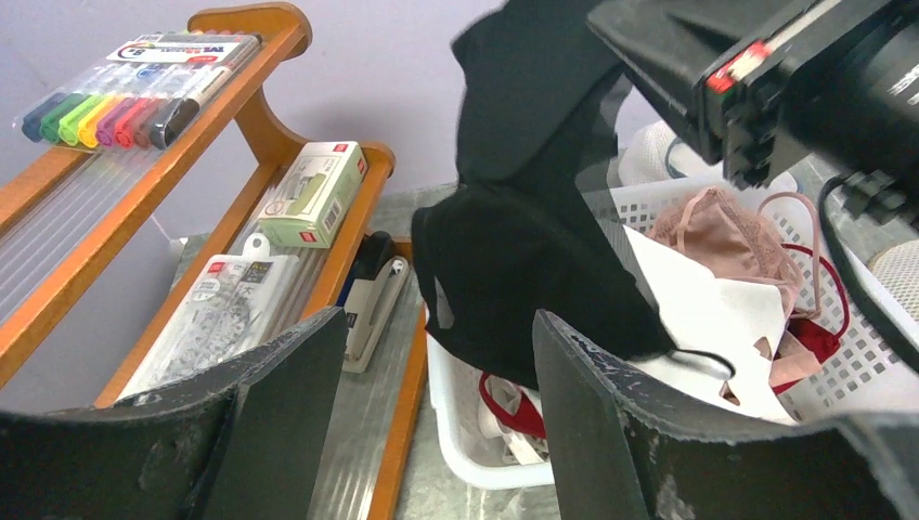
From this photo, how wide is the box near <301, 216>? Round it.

0.06 metres

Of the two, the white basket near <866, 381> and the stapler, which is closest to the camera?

the white basket

